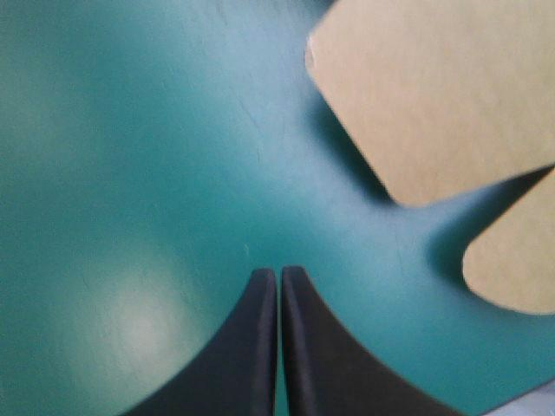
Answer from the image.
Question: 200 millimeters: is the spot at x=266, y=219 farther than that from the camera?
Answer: yep

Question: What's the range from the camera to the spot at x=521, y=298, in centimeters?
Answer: approx. 26.4 centimeters

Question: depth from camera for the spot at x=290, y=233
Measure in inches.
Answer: approx. 11.7 inches

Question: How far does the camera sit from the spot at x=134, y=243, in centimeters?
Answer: approx. 30.3 centimeters

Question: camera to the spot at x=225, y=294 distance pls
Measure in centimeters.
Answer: approx. 29.6 centimeters

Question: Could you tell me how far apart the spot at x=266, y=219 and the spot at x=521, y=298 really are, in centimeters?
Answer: approx. 16.6 centimeters

